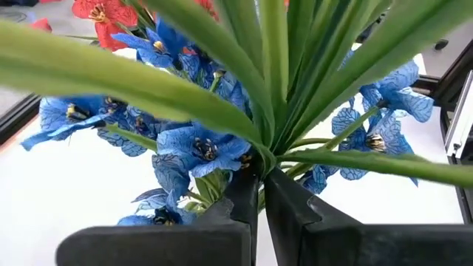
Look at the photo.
Am I to the right of the blue blossom seen at (208, 150), meaning I should slide left? (Y/N)
Answer:
Y
Self-check: in my camera frame, up or down to aim at the blue blossom seen at (208, 150)? Reply in plain English.
Answer:
Up, in the camera frame.
